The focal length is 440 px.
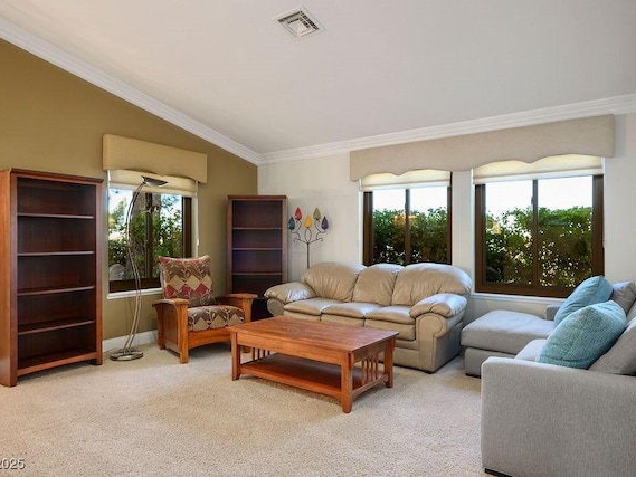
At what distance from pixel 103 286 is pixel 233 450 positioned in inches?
117

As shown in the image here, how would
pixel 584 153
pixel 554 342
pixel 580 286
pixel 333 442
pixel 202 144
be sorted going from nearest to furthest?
pixel 554 342 → pixel 333 442 → pixel 580 286 → pixel 584 153 → pixel 202 144

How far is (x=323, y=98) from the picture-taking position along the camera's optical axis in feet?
14.9

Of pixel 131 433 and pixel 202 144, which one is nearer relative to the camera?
pixel 131 433

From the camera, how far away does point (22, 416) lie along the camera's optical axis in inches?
118

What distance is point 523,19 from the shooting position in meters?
3.02

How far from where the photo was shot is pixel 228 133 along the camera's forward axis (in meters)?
5.79

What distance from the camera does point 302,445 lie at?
2.58 metres

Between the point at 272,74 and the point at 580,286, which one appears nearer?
the point at 580,286

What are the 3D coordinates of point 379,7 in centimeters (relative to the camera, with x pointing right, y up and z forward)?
(44, 164, 309)

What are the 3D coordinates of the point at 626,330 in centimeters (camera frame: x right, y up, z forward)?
(149, -44, 210)

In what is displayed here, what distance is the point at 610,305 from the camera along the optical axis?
2350 mm

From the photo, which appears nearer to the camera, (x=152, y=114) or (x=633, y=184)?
(x=633, y=184)

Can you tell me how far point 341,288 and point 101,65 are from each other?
3.51 meters

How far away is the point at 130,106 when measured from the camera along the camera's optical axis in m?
4.89

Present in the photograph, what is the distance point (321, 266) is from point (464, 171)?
2.05m

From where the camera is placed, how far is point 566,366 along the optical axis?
2.13 m

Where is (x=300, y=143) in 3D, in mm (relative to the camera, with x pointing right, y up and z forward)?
(-240, 1275, 5840)

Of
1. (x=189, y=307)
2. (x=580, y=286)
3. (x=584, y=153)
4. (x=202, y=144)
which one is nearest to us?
(x=580, y=286)

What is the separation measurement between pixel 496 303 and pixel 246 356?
2693mm

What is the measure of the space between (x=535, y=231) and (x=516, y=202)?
1.19 ft

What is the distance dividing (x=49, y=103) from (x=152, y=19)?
152cm

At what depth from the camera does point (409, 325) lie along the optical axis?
4.04 m
